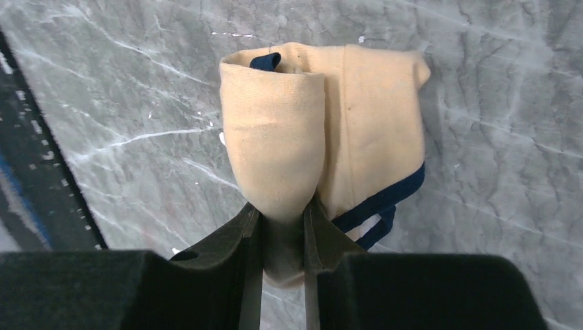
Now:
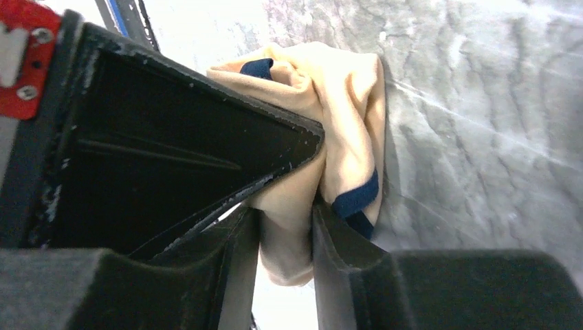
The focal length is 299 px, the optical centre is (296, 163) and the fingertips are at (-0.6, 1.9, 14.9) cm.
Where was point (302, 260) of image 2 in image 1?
[295, 264]
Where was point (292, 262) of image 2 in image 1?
[285, 266]
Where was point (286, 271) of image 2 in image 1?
[278, 275]
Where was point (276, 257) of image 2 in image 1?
[271, 261]
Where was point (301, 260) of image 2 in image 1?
[293, 265]
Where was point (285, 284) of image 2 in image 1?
[278, 286]
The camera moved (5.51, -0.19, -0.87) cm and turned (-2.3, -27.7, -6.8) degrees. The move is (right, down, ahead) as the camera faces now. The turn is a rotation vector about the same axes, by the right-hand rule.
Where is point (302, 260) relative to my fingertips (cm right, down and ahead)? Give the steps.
In image 1: (295, 264)
Lens distortion: small
Corrected for the turn = (295, 264) rotated by (2.3, 27.7, 6.8) degrees = (437, 270)
Shift in x = 437 - 302 = 135 px
Pixels from centre = 437 - 296 = 141 px
Depth = (focal length × move right - pixels from centre × move ahead) / shift = (299 × 5.51 - 141 × (-0.87)) / 135 = (1647.49 - (-122.67)) / 135 = 1770.16 / 135 = 13.1 cm
Right of the camera = (x - centre x) × depth / focal length = (302 - 296) × 13.1 / 299 = 0.3 cm
Down from the camera = (y - centre y) × depth / focal length = (260 - 163) × 13.1 / 299 = 4.2 cm
Offset = (right, down, depth) - fingertips = (0.3, 4.2, 13.1) - (-0.6, 1.9, 14.9) = (0.9, 2.3, -1.8) cm
If I closed now, would that point be between the fingertips? maybe
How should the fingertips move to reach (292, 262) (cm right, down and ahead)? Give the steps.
In image 1: (285, 266)
Lens distortion: small
Corrected for the turn = (285, 266) rotated by (2.3, 27.7, 6.8) degrees = (425, 269)
Shift in x = 425 - 292 = 133 px
Pixels from centre = 425 - 296 = 129 px
Depth = (focal length × move right - pixels from centre × move ahead) / shift = (299 × 5.51 - 129 × (-0.87)) / 133 = (1647.49 - (-112.23)) / 133 = 1759.72 / 133 = 13.2 cm
Right of the camera = (x - centre x) × depth / focal length = (292 - 296) × 13.2 / 299 = -0.2 cm
Down from the camera = (y - centre y) × depth / focal length = (262 - 163) × 13.2 / 299 = 4.4 cm
Offset = (right, down, depth) - fingertips = (-0.2, 4.4, 13.2) - (-0.6, 1.9, 14.9) = (0.4, 2.5, -1.7) cm
If I closed now, would that point be between the fingertips? maybe
